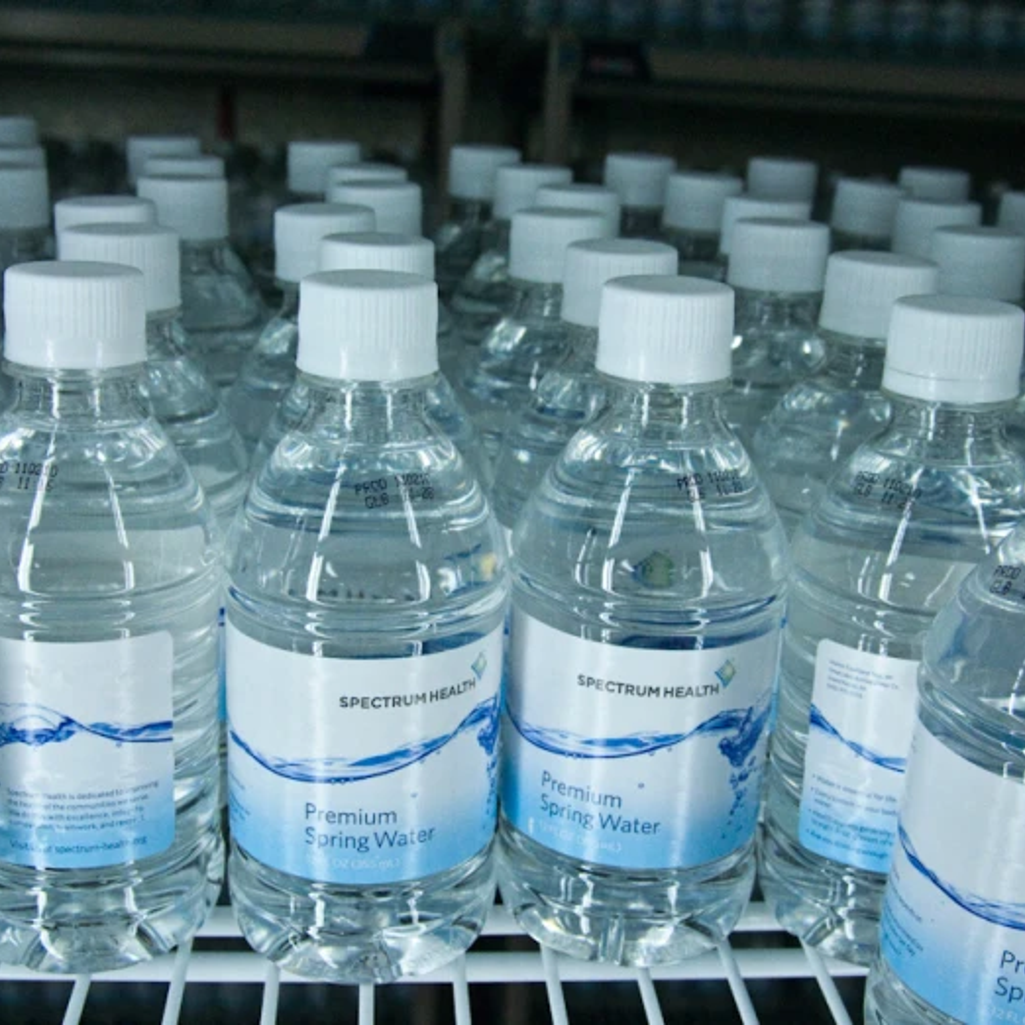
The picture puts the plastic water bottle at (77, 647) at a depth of 441 mm.
